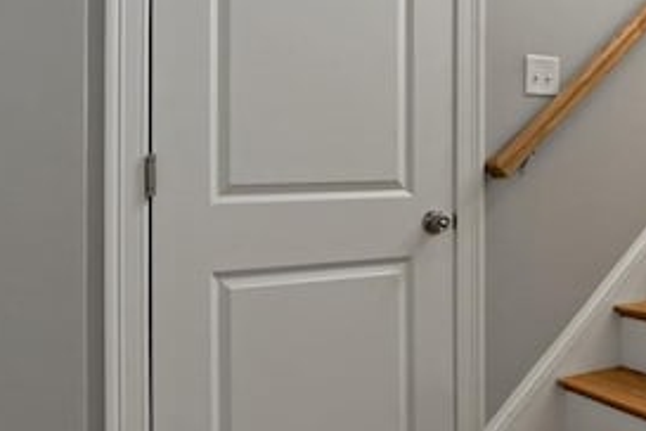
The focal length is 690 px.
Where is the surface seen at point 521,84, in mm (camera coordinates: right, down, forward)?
(587, -385, 1938)

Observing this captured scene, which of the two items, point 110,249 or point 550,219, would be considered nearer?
point 110,249

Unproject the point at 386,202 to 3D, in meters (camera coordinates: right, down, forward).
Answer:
(0.18, -0.04, 1.81)

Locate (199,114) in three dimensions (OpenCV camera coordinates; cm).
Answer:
(-27, -23, 165)

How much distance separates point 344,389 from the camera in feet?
5.90

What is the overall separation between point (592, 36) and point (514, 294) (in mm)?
835

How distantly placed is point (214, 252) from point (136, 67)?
0.45 m

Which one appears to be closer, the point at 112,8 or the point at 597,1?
the point at 112,8

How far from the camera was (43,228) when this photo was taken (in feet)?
5.02

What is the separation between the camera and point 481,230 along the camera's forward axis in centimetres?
190

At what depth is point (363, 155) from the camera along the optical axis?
178 cm

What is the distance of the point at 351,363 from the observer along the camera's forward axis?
1802mm

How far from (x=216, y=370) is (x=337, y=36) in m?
0.86

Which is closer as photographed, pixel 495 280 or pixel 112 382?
pixel 112 382

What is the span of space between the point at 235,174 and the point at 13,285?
0.50 metres

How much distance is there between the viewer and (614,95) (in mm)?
2068

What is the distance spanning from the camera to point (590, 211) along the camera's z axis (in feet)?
6.72

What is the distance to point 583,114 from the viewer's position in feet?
6.66

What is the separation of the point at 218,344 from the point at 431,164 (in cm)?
70

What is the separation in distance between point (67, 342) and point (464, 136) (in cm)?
107

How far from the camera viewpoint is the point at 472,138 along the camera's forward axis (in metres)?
1.87
